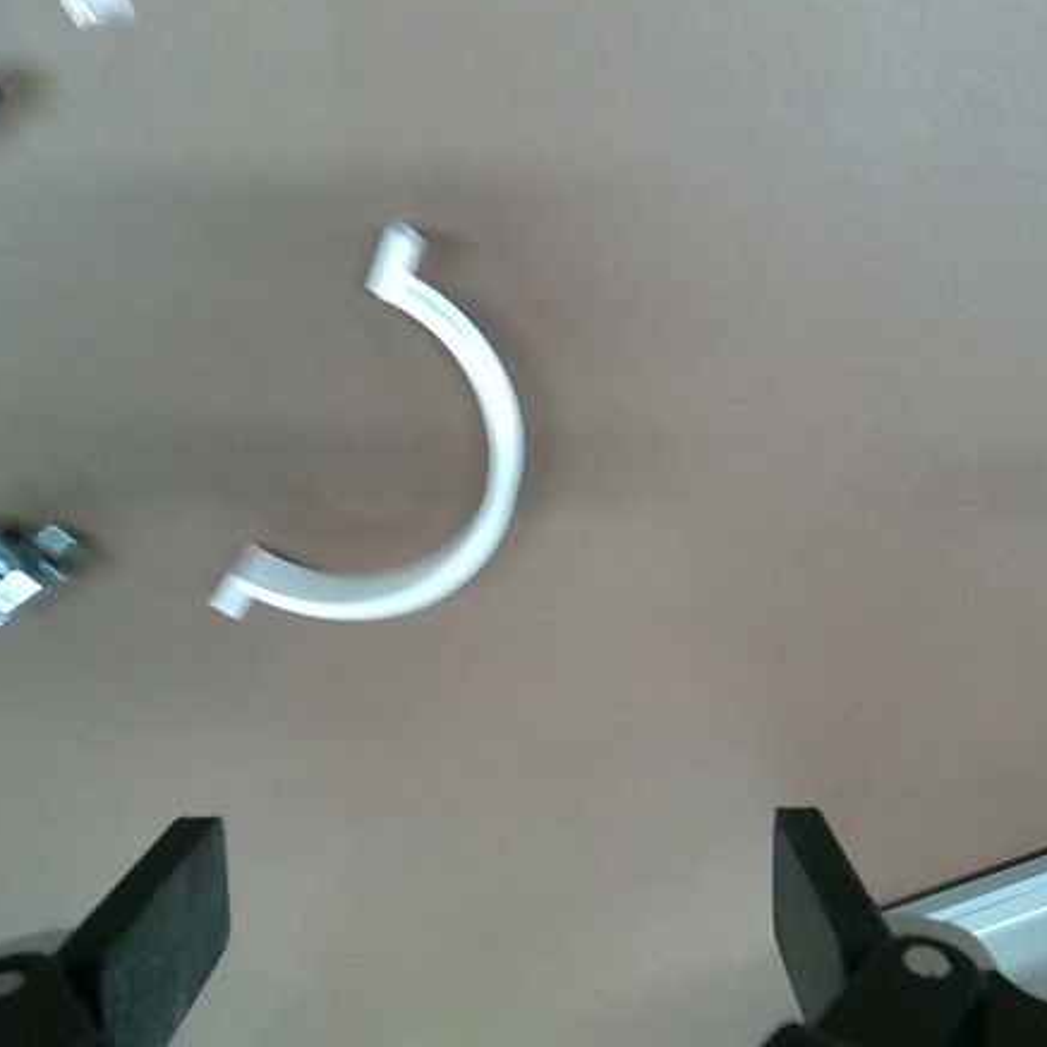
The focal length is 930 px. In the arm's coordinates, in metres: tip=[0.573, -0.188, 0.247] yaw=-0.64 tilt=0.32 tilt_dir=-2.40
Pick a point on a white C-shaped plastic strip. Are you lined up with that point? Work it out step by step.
White C-shaped plastic strip: pixel (264, 578)
Where the gripper would land: (573, 391)
Offset right in the picture ≈ -0.142 m
Offset up in the picture ≈ -0.085 m
Picture right, in the arm's axes = (cos(yaw), sin(yaw)) = (cos(-0.64), sin(-0.64)) = (0.802, -0.597)
Picture up, in the arm's axes = (-sin(yaw), cos(yaw)) = (0.597, 0.802)
Move = offset right × picture right + offset up × picture up = -0.142 × (0.802, -0.597) + (-0.085) × (0.597, 0.802) = (-0.165, 0.017) m
Goal = tip + move = (0.573, -0.188) + (-0.165, 0.017) = (0.408, -0.171) m
Distance to move = √((-0.165)² + 0.017²) = 0.166 m
Lined up (within 0.02 m)? 0.166 ≥ 0.02, so no
